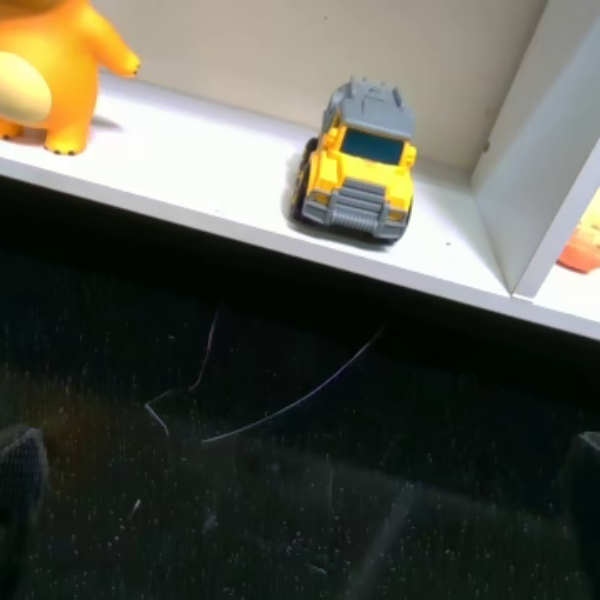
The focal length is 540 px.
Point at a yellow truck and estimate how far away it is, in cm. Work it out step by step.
Location: (355, 177)
Opposite edges: (345, 229), (381, 85)
Span in the image = √((381 − 345)² + (229 − 85)²) = 148 px
Real span ≈ 7.9 cm
Depth = focal length × real span / span in the image = 540 × 7.9 / 148 = 28.8 cm
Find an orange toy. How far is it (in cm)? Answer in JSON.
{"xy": [47, 40], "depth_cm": 28.6}
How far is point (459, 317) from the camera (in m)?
0.44
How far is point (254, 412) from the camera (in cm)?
31.4
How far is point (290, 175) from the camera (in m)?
0.36
